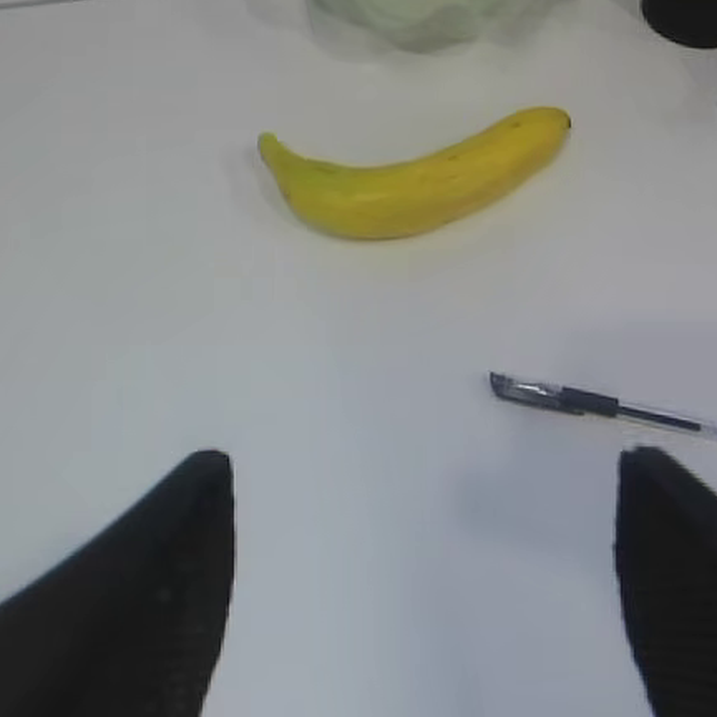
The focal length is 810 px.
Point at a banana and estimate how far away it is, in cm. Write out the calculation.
Pixel: (412, 198)
Endpoints: (281, 190), (544, 165)
Size in the image = √((544 − 281)² + (190 − 165)²) = 264 px
True size ≈ 16.0 cm
Depth = focal length × true size ÷ size in the image = 810 × 16.0 ÷ 264 = 49.1 cm
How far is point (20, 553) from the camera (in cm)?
38.1
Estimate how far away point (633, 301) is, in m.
0.468
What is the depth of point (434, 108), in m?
0.540
